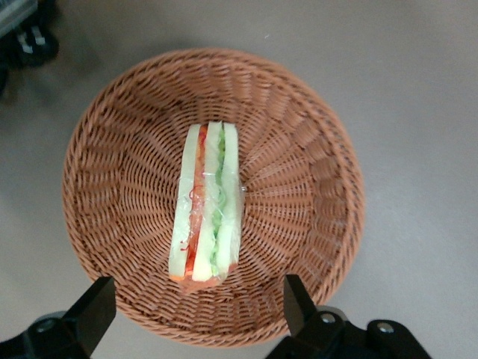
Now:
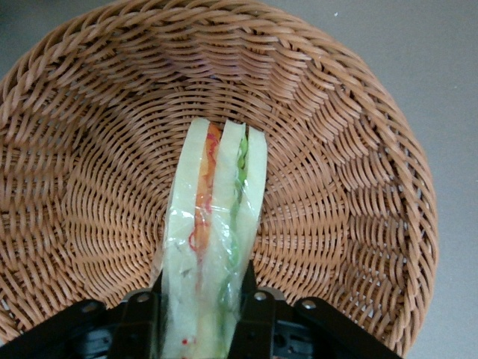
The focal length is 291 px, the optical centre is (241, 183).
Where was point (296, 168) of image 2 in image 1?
[265, 142]
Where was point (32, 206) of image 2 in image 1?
[102, 208]
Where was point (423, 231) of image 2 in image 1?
[346, 159]
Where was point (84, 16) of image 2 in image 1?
[114, 82]
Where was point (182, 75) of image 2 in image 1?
[178, 101]
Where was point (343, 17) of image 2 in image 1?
[272, 36]
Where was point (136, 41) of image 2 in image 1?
[145, 88]
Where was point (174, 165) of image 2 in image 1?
hidden
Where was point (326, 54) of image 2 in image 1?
[257, 67]
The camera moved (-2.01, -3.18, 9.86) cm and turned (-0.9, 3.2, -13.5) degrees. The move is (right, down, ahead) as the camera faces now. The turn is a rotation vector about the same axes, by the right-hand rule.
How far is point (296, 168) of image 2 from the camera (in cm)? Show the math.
Match in image 1: (265, 142)
Lens distortion: small
With the camera's turn undone = (265, 142) rotated by (0.9, -3.2, 13.5) degrees = (258, 142)
Shift in x = 258 - 296 = -38 px
Pixels from centre = 258 - 241 = 17 px
Depth = (focal length × move right - pixels from centre × move ahead) / shift = (291 × (-2.01) - 17 × 9.86) / (-38) = (-584.91 - 167.62) / (-38) = -752.53 / (-38) = 19.8 cm
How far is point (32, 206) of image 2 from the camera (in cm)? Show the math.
Match in image 1: (102, 208)
Lens distortion: small
With the camera's turn undone = (102, 208) rotated by (0.9, -3.2, 13.5) degrees = (80, 168)
Shift in x = 80 - 32 = 48 px
Pixels from centre = 80 - 241 = -161 px
Depth = (focal length × move right - pixels from centre × move ahead) / shift = (291 × (-2.01) - (-161) × 9.86) / 48 = (-584.91 - (-1587.46)) / 48 = 1002.55 / 48 = 20.9 cm
